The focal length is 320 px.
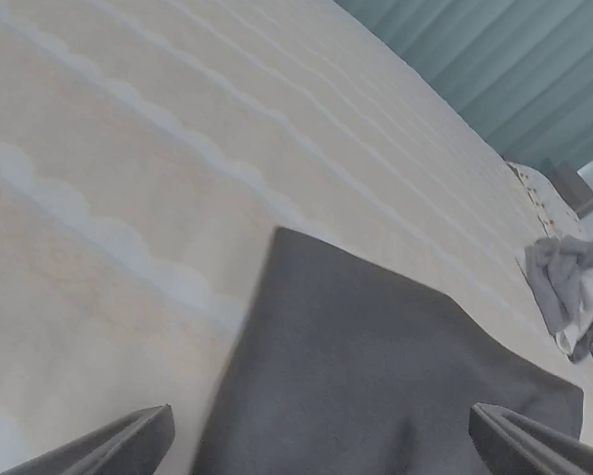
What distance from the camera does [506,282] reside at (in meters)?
0.348

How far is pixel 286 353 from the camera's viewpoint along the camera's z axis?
0.370 ft

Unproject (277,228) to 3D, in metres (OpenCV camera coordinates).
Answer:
(-0.010, -0.004, 0.160)

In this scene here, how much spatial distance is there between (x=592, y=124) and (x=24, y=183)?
2.008 meters

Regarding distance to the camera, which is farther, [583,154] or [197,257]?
[583,154]

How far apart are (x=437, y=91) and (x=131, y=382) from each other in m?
1.658

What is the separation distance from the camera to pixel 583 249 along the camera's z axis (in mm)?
416

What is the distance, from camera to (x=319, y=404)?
10.7 cm

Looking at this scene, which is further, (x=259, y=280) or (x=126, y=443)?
(x=259, y=280)

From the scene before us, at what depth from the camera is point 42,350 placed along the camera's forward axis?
8.0 cm

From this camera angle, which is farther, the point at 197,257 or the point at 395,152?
the point at 395,152

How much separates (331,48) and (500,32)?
1222 mm

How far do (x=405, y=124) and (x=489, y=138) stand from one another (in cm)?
132.2

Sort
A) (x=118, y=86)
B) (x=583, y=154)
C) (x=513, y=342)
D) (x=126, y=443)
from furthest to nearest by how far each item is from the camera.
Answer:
(x=583, y=154) → (x=513, y=342) → (x=118, y=86) → (x=126, y=443)

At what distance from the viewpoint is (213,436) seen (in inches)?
3.42

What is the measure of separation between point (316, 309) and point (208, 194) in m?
0.076

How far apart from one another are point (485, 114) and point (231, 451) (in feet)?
5.687

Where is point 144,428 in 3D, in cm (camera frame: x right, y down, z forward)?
(-4.1, 5.0, 7.3)

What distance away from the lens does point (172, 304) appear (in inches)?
4.48

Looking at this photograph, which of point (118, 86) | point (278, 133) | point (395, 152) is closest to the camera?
point (118, 86)

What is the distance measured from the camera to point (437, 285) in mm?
235

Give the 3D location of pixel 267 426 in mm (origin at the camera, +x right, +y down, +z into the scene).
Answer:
(-10, 60, 93)

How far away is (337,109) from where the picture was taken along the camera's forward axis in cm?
31.7
